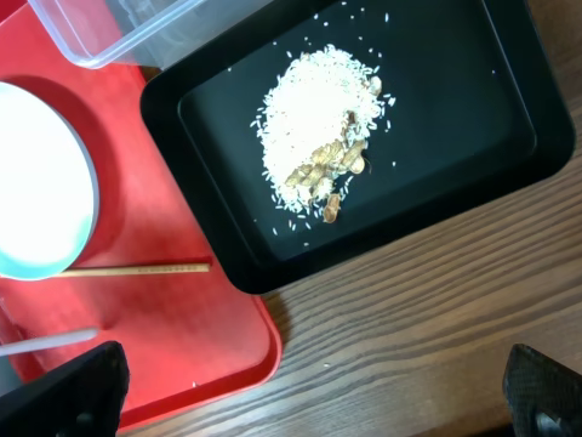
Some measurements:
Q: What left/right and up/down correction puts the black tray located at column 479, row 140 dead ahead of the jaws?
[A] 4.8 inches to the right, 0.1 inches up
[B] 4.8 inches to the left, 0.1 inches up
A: [A] 4.8 inches to the right, 0.1 inches up
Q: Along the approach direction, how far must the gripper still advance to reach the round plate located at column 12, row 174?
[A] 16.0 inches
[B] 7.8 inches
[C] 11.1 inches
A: [C] 11.1 inches
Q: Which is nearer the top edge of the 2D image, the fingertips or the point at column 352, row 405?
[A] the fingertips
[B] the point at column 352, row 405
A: [A] the fingertips
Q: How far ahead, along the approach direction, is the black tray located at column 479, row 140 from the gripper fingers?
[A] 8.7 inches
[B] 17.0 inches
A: [A] 8.7 inches
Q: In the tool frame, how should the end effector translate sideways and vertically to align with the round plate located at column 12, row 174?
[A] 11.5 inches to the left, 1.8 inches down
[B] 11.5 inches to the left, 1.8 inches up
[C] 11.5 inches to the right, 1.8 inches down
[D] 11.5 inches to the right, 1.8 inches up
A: [A] 11.5 inches to the left, 1.8 inches down
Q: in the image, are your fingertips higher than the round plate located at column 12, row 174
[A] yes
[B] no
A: [B] no
